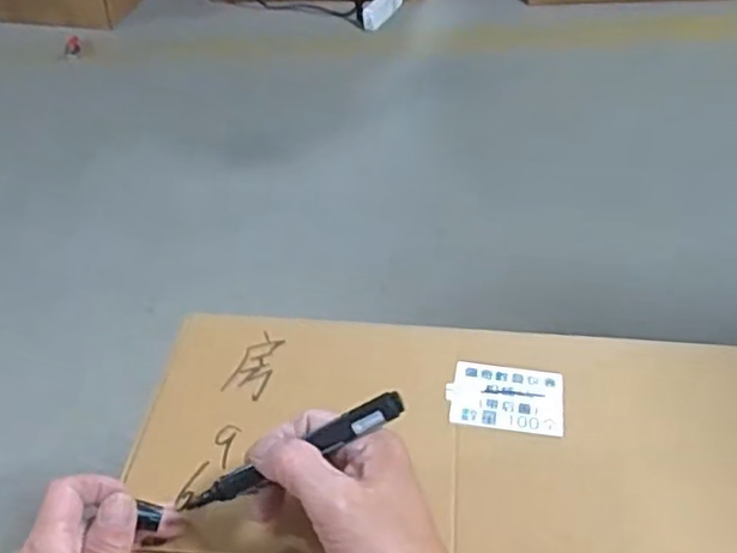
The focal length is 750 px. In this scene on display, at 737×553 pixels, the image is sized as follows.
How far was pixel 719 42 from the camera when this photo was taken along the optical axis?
6.356 feet

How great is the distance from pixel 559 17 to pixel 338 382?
181.2 centimetres

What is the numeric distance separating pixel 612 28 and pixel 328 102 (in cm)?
89.7

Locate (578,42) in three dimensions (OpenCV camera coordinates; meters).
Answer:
(0.579, -0.645, 2.075)

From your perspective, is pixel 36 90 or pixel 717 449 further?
pixel 36 90

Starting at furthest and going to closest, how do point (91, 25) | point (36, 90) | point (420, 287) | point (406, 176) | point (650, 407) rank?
point (91, 25)
point (36, 90)
point (406, 176)
point (420, 287)
point (650, 407)

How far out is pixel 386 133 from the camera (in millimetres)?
1535

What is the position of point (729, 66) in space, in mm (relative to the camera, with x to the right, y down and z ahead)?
(923, -536, 1919)

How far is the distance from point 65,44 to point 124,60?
15.5 centimetres

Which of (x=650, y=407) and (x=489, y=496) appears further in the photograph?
(x=650, y=407)

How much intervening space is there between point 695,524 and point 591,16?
1881mm

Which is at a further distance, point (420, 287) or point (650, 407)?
point (420, 287)

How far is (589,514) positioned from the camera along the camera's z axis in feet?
1.58

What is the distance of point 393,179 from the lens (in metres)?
1.40

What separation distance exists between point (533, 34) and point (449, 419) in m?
1.75

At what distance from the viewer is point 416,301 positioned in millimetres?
1219

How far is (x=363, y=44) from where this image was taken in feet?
6.12

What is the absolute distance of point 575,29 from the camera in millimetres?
2091

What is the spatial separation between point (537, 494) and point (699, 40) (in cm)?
182.0

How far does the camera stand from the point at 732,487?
19.52 inches

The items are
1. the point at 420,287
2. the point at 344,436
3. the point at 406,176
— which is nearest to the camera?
the point at 344,436

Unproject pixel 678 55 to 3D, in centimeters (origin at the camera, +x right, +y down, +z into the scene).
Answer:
(81.6, -57.9, 197.3)

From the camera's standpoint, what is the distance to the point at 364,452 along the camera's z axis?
408 mm
